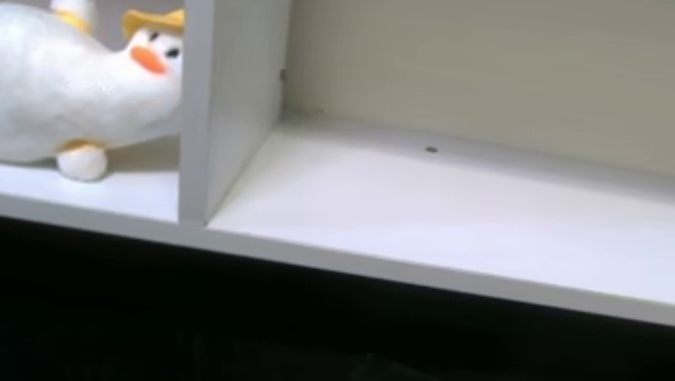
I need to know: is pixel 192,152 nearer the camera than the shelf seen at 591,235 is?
Yes.

